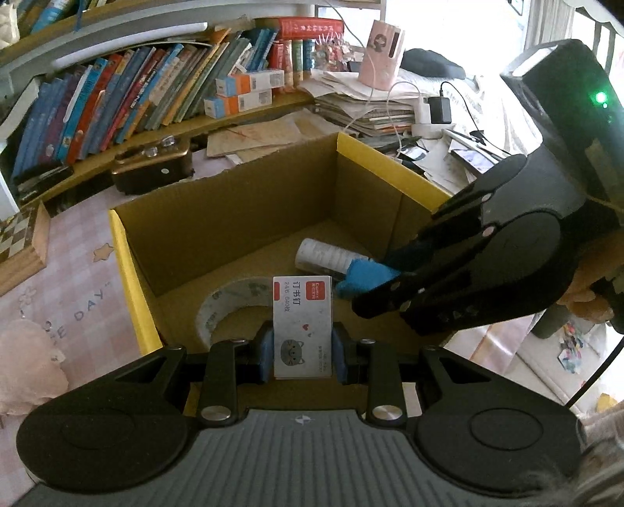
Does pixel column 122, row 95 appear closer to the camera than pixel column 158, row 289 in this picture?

no

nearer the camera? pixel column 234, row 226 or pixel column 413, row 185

pixel column 413, row 185

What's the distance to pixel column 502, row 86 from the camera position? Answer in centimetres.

150.7

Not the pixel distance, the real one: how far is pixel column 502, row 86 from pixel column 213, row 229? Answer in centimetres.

238.2

